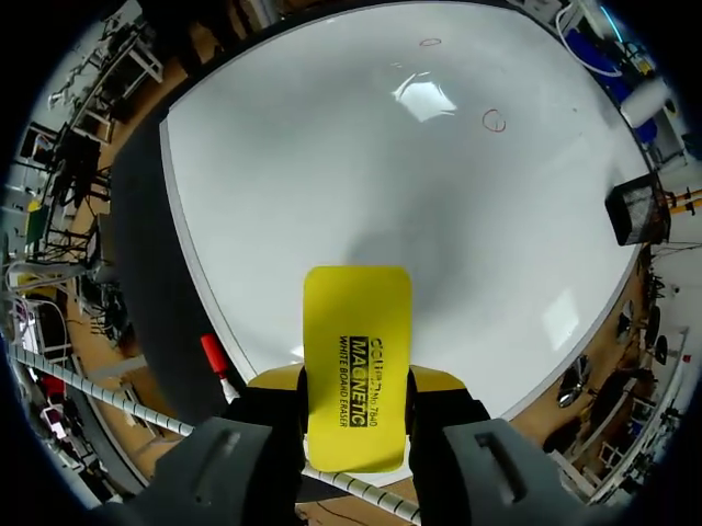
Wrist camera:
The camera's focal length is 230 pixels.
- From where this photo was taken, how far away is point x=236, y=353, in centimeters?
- ~18.3 centimeters.
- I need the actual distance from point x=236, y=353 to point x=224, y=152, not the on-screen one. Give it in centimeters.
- ~20.3 centimeters.
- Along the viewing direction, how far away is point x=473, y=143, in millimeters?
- ~176 millimeters.
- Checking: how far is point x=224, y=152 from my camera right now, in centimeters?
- ~19.3 centimeters.
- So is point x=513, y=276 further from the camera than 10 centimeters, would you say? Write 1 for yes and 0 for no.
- 1
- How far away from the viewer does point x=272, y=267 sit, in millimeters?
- ~183 millimeters.
